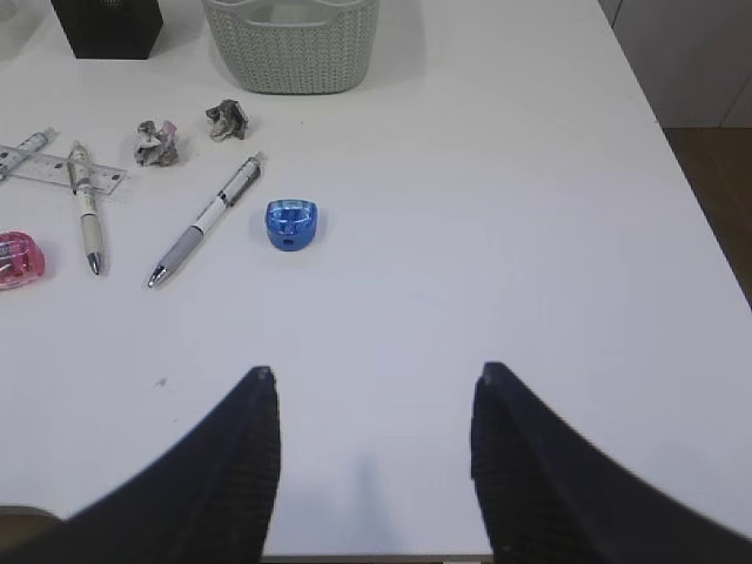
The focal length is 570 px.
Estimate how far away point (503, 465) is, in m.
0.098
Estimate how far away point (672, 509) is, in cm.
7.0
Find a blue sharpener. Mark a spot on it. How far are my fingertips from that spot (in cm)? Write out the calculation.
Where the fingertips would meet: pixel (372, 380), depth ≈ 12.1 cm
Blue sharpener: pixel (291, 225), depth ≈ 41.6 cm
Ahead = object depth - fingertip depth = 41.6 - 12.1 = 29.5 cm
Right of the fingertips ≈ -6.1 cm
Down from the fingertips ≈ -5.0 cm
Straight-line distance = √(ahead² + right² + down²) = √(29.5² + (-6.1)² + (-5.0)²) = 30.5 cm
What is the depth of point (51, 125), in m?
0.510
